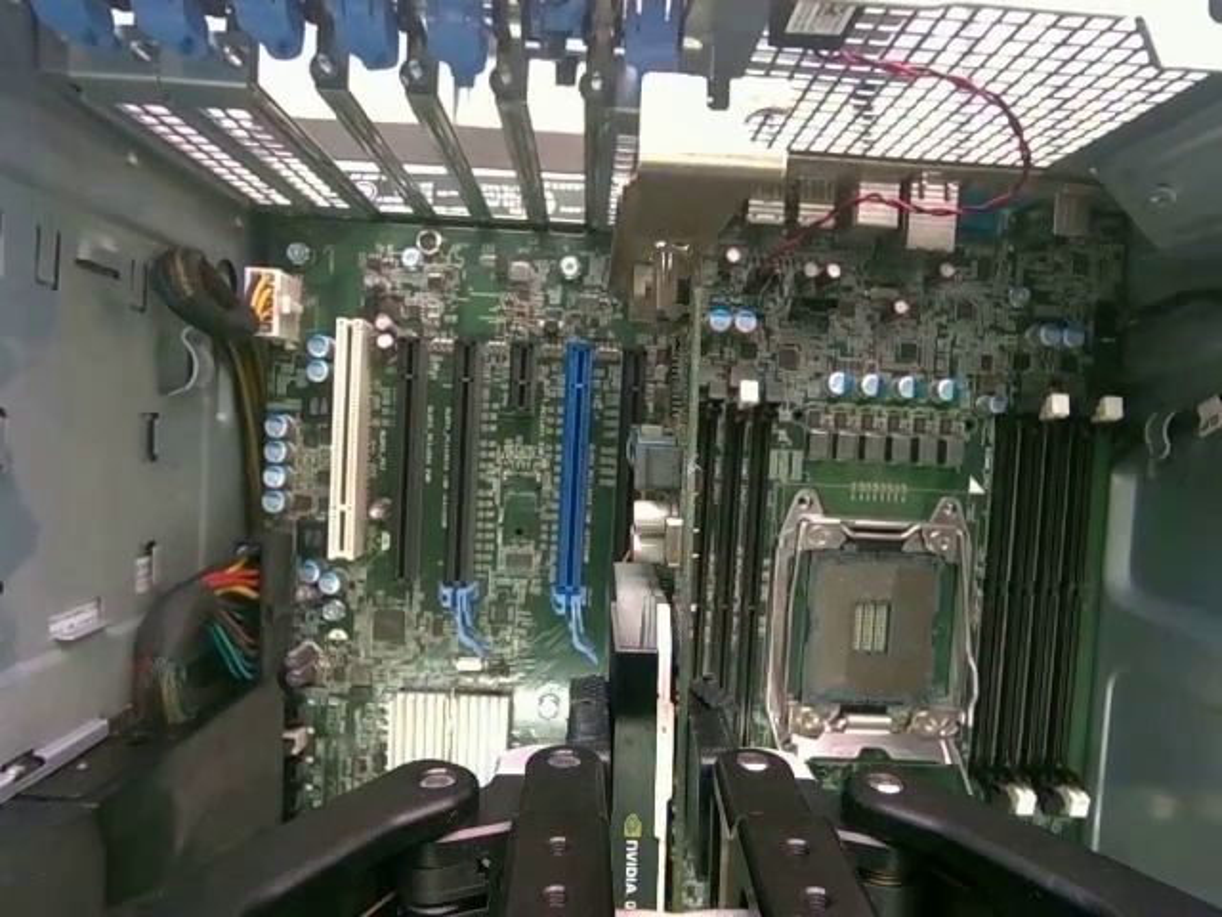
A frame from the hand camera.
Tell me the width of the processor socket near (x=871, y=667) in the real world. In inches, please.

3.1 inches

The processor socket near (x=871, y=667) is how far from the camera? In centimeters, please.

28.6 centimeters

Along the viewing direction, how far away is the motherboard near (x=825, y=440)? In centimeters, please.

27.8 centimeters

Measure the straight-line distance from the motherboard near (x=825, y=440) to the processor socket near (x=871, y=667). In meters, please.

0.089 meters

